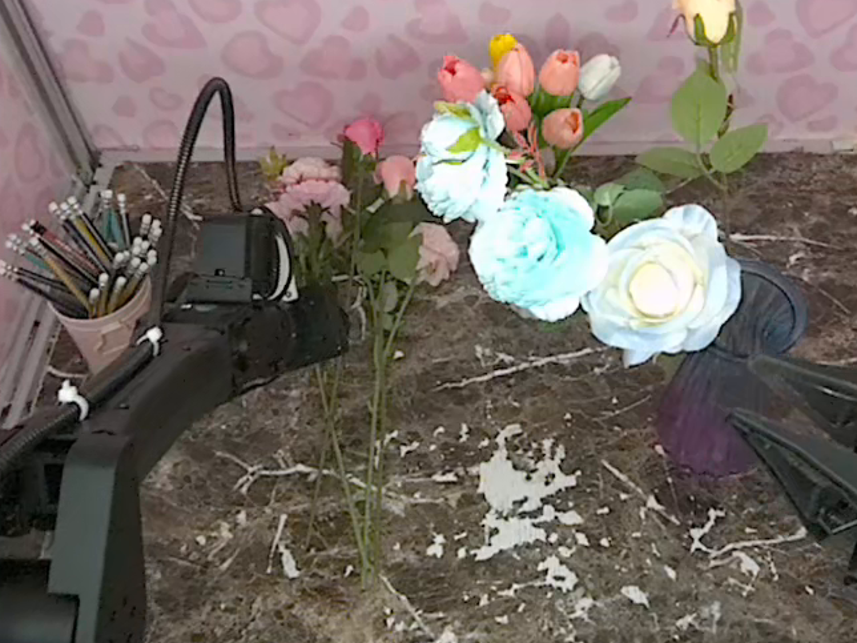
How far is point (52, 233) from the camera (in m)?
0.963
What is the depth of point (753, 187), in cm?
120.1
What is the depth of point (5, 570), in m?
0.500
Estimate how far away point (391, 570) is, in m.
0.903
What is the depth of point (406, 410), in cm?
100.8
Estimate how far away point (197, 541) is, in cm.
92.3
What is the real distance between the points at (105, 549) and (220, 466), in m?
0.512
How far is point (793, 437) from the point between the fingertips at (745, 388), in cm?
3.4
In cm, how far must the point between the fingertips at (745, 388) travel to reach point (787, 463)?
4.0
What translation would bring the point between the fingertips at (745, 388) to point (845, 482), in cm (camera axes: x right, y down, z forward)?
3.5, 3.6, -3.6
